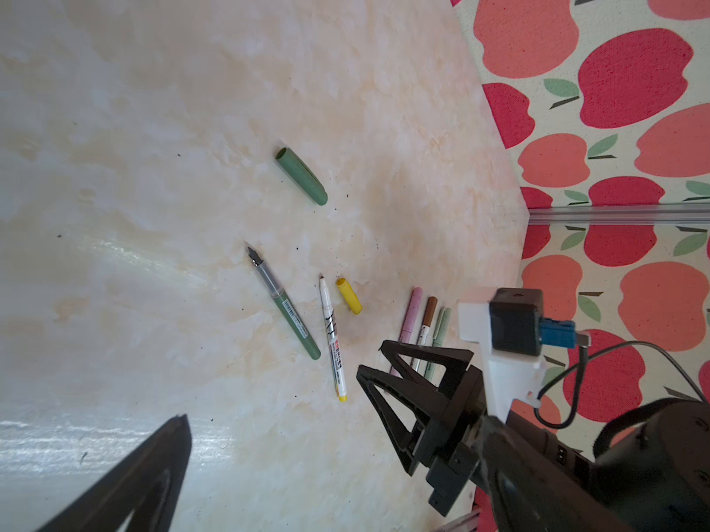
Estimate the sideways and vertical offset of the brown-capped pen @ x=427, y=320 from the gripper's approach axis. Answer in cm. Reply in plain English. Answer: The in-plane displacement from the gripper axis to the brown-capped pen @ x=427, y=320 amounts to 14.1 cm to the right and 18.2 cm down.
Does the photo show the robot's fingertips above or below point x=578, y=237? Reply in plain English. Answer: The robot's fingertips appear below point x=578, y=237 in the photo.
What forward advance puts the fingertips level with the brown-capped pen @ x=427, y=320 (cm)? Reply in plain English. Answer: The approach depth from the fingertips to the brown-capped pen @ x=427, y=320 is about 29.0 cm.
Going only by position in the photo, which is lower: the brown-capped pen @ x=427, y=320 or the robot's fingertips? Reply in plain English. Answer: The robot's fingertips are lower in the photo.
